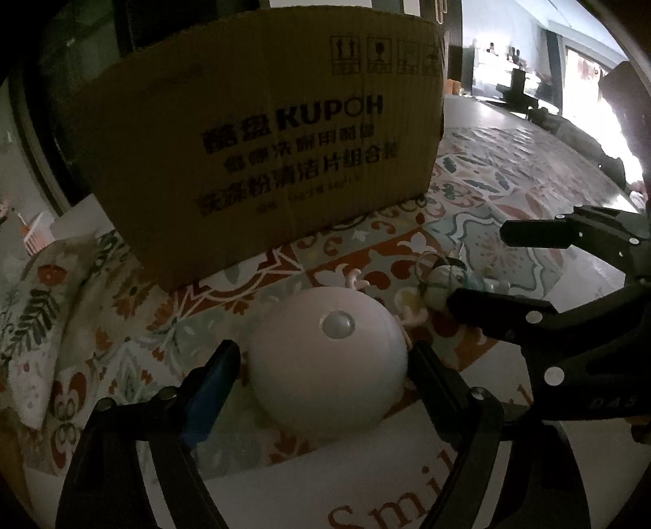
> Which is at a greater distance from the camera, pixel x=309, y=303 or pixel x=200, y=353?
Pixel x=200, y=353
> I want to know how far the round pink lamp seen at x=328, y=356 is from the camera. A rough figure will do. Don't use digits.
Ninety millimetres
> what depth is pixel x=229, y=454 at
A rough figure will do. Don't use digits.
Ninety-one millimetres
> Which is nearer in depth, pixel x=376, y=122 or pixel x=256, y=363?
Pixel x=256, y=363
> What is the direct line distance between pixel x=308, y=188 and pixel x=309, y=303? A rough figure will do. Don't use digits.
Seventy-seven millimetres
